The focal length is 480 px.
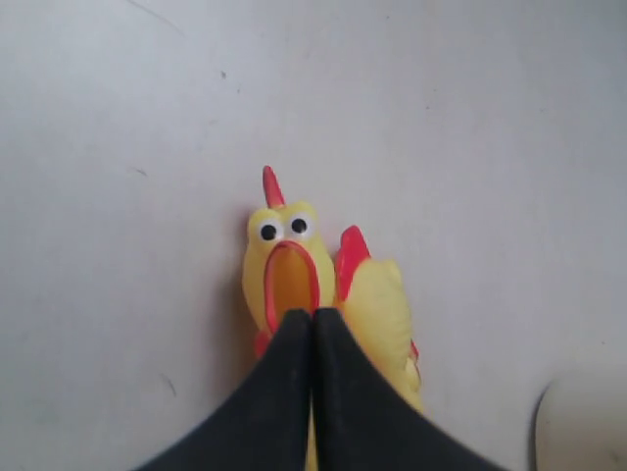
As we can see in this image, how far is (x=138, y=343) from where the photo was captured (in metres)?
0.182

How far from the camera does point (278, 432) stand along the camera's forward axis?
67 millimetres

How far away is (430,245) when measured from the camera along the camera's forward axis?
0.278m

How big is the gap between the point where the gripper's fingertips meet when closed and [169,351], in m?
0.088

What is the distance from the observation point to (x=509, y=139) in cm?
34.7

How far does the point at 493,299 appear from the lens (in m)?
0.295

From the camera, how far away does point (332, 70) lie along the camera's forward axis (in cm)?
27.0

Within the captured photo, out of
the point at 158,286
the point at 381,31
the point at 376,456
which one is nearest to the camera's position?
the point at 376,456

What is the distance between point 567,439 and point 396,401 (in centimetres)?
24.2

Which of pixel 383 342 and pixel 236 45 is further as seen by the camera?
pixel 236 45

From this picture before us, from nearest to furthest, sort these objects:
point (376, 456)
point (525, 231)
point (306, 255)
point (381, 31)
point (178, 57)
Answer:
1. point (376, 456)
2. point (306, 255)
3. point (178, 57)
4. point (381, 31)
5. point (525, 231)

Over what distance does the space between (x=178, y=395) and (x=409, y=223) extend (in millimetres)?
153

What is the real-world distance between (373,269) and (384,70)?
0.141 m

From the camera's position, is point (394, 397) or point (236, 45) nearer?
point (394, 397)

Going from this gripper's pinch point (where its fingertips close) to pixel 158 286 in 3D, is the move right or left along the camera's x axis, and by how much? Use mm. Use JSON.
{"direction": "left", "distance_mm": 60}

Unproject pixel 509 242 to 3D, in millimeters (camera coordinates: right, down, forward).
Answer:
(129, 18, 317)

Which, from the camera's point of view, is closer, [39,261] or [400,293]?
[39,261]

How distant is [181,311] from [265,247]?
0.155 ft

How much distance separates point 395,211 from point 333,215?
43mm

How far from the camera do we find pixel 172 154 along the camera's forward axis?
0.680 ft

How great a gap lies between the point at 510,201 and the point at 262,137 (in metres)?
0.188

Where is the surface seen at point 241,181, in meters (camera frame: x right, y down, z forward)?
(-0.032, -0.015, 0.222)

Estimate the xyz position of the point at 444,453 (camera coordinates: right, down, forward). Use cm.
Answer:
(1.7, 3.0, 6.1)

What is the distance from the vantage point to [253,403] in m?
0.076

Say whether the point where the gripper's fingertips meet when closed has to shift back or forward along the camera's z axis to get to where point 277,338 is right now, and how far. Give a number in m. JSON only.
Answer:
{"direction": "back", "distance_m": 0.021}

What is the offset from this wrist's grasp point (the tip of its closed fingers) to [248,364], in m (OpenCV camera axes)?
(-0.026, 0.030, 0.081)

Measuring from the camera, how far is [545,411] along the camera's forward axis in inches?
11.03
